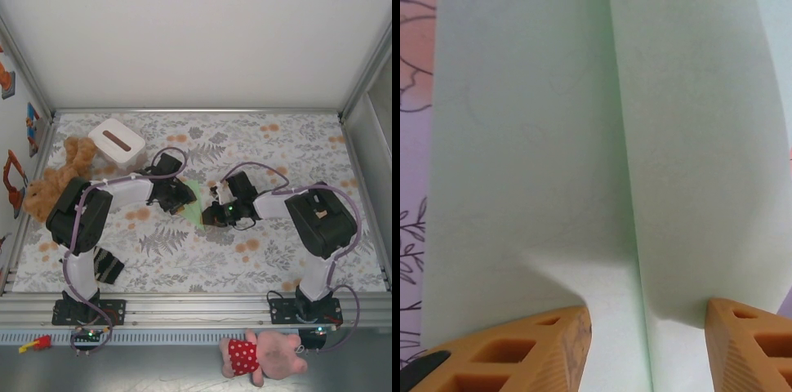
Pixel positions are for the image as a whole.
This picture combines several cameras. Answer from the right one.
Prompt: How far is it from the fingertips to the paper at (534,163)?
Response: Estimated at 0.054 m.

